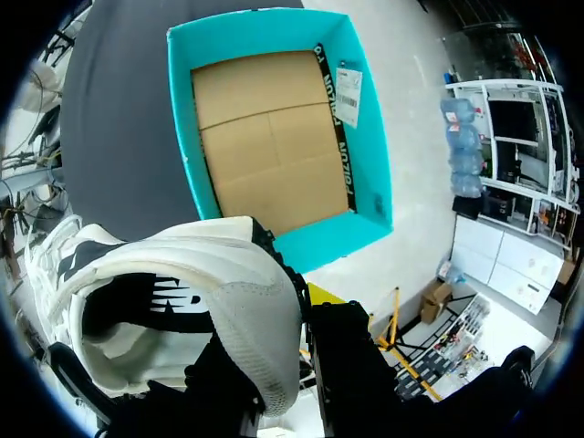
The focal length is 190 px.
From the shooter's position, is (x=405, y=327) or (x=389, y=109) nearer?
(x=389, y=109)

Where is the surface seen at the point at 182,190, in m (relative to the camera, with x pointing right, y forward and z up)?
(-0.216, 0.332, 0.049)

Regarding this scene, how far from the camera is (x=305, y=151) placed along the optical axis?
1.240 ft

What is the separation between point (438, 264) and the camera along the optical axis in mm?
2036

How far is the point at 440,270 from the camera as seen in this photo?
2050 mm

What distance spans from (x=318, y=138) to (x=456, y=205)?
7.981 feet

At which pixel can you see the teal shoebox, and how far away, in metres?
[275, 137], 0.354 metres

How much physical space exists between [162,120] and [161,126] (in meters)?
0.011

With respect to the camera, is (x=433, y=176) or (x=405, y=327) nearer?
(x=433, y=176)

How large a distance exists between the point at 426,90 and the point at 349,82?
198.9 cm

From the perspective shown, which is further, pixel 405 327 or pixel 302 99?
pixel 405 327

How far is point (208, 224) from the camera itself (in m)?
0.117

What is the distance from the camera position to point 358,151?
33.4 centimetres

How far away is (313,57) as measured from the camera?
32.2cm

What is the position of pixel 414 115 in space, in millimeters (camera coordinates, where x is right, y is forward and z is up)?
(1126, 1361, 927)

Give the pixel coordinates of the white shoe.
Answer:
(183,311)

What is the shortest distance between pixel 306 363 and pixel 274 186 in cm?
190.7

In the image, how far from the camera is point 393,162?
4.609 feet

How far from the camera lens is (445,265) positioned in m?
2.005
